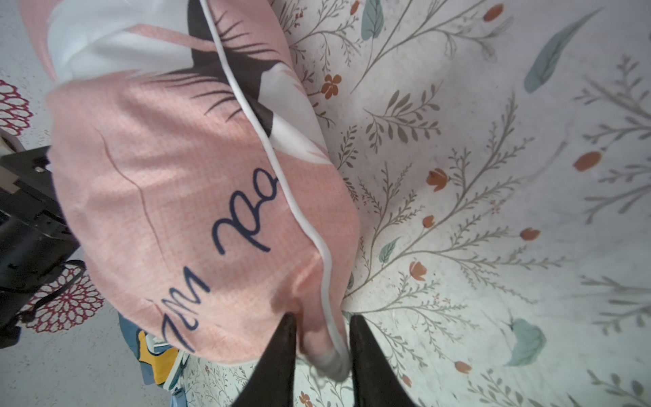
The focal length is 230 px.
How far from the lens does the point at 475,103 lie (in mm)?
120

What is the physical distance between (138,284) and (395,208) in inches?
5.73

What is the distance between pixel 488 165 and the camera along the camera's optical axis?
0.120 m

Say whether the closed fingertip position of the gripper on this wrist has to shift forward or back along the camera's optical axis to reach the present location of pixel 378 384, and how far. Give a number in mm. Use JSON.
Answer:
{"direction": "back", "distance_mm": 34}

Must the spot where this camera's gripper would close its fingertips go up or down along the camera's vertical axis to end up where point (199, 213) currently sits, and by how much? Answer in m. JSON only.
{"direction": "up", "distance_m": 0.045}

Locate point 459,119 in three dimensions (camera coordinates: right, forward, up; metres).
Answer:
(0.076, 0.126, 0.041)

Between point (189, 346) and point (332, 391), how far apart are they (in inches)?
6.33

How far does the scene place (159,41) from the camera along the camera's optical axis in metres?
0.120

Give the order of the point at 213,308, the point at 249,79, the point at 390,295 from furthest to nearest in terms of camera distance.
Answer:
the point at 390,295 → the point at 249,79 → the point at 213,308

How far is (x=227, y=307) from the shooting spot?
9.5 cm

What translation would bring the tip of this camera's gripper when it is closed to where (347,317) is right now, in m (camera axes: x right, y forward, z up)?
(0.020, 0.098, -0.042)

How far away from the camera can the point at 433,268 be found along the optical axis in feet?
0.473

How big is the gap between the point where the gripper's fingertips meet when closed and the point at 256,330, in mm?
30

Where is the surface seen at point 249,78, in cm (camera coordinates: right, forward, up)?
(-4.0, 12.2, 6.1)

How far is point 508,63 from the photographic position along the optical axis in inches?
4.35

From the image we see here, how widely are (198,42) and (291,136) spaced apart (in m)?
0.071

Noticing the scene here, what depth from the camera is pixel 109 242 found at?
0.333 ft

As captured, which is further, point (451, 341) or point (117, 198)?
point (451, 341)

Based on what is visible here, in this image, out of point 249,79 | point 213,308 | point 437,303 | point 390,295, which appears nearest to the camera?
point 213,308

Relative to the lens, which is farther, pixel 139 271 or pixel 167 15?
pixel 167 15

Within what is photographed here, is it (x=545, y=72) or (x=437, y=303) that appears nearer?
(x=545, y=72)

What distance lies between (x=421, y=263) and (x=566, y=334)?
2.71 inches

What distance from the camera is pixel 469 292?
13.2 cm

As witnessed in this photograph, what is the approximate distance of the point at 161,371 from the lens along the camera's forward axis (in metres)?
0.460

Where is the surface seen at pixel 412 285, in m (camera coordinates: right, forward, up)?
(0.061, 0.154, -0.053)

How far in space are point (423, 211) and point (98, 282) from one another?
0.190 metres

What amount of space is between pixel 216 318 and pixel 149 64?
0.121 meters
